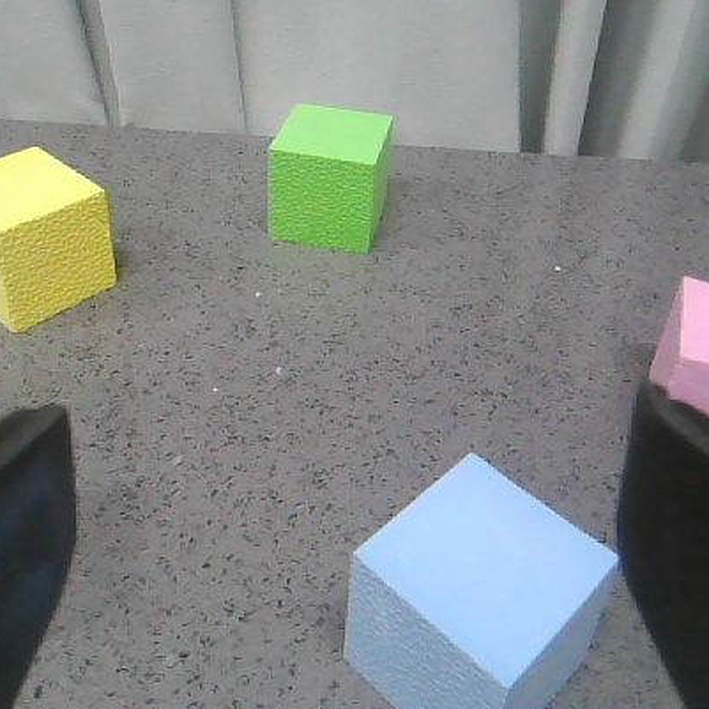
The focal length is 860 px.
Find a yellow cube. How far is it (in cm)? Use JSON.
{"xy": [23, 236], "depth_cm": 40.9}
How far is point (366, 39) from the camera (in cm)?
58.1
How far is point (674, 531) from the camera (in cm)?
9.3
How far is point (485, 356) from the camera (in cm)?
43.6
